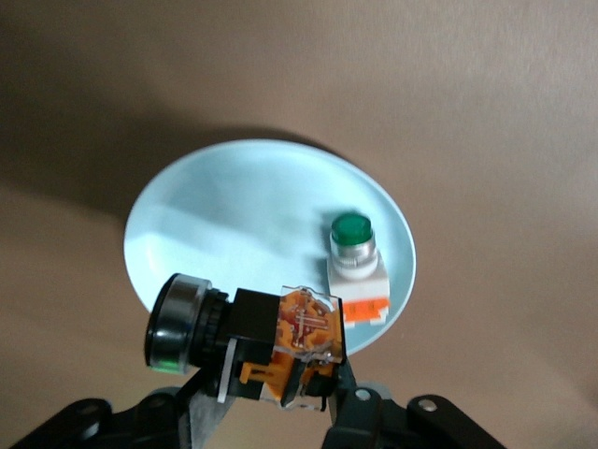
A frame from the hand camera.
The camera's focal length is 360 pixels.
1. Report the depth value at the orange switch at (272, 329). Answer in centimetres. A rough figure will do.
around 13 cm
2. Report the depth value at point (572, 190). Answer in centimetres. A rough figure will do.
around 21 cm
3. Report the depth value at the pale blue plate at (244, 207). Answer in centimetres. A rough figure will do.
around 22 cm
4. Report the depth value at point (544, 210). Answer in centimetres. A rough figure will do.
around 22 cm
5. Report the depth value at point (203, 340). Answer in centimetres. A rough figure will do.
around 13 cm
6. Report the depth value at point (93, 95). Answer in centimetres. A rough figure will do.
around 19 cm
